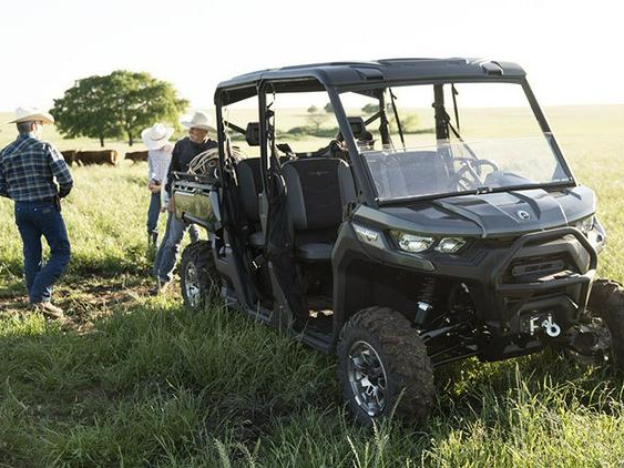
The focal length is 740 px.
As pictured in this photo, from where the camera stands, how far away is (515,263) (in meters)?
3.84

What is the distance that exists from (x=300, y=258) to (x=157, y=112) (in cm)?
5679

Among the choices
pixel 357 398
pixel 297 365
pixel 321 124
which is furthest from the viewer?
pixel 321 124

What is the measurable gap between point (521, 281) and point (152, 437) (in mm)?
2111

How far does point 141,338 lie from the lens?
5.46 meters

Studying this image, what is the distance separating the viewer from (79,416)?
4488 mm

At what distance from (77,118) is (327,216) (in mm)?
57173

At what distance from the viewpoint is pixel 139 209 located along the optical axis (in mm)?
12343

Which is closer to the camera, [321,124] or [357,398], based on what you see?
[357,398]

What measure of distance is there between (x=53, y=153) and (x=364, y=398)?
4.27 metres

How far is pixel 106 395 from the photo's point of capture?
4789 mm

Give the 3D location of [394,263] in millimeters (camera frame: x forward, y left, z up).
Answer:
(3949, -438, -157)

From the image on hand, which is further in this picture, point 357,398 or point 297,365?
point 297,365

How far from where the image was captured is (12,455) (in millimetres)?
3859

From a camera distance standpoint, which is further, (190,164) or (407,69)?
(190,164)

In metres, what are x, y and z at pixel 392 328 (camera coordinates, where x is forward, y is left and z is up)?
(3.92, -0.43, -0.50)

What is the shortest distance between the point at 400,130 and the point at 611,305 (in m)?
1.88

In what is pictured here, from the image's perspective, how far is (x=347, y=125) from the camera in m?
4.26

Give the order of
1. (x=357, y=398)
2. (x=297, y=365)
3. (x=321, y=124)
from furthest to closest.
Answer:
(x=321, y=124) > (x=297, y=365) > (x=357, y=398)

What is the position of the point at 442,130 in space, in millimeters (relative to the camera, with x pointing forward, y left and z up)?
(5296, -936, 742)

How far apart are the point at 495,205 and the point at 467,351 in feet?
2.91

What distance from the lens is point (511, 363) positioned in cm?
478

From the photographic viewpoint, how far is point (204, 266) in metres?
6.52
